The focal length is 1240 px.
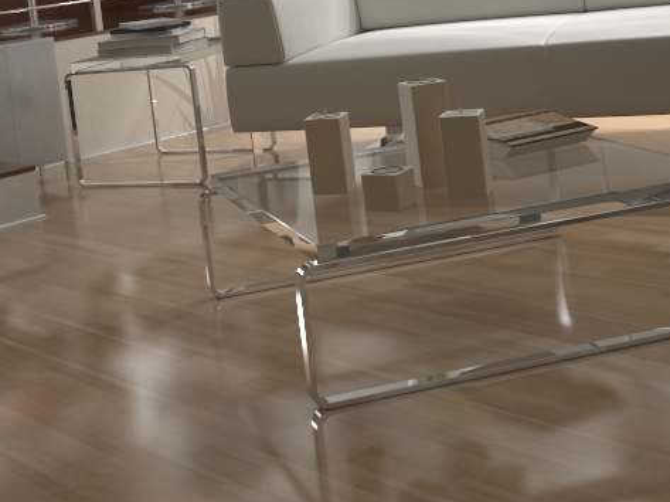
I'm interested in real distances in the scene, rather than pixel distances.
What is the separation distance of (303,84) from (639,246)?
105cm

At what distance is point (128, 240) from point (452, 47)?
38.0 inches

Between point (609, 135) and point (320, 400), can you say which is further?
point (609, 135)

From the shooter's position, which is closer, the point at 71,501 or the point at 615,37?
the point at 71,501

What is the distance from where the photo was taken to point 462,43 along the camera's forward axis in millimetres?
3223

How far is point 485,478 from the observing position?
1.71 meters

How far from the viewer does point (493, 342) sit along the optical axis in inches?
86.8

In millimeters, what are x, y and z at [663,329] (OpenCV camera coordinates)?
(527, 116, 2161)

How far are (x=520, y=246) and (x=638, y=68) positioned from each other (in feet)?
1.93

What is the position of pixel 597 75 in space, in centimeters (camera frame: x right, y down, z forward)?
(63, -42, 307)

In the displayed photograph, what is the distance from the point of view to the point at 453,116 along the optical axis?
209 centimetres

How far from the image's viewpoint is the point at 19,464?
188cm

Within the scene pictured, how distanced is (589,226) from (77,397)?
128cm

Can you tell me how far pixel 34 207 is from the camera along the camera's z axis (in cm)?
354

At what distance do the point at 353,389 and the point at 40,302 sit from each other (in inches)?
36.4

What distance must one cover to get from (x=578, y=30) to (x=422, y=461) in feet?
5.53

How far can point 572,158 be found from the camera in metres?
2.35

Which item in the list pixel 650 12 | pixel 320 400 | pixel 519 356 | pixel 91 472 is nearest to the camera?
pixel 91 472

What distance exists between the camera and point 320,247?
6.32 ft

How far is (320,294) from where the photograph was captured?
2.57m

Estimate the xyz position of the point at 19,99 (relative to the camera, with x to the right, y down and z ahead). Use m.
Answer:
(-1.02, -0.47, 3.94)

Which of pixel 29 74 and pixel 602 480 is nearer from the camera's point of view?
pixel 602 480

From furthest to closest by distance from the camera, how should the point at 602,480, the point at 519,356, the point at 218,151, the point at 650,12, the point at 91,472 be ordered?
the point at 218,151, the point at 650,12, the point at 519,356, the point at 91,472, the point at 602,480
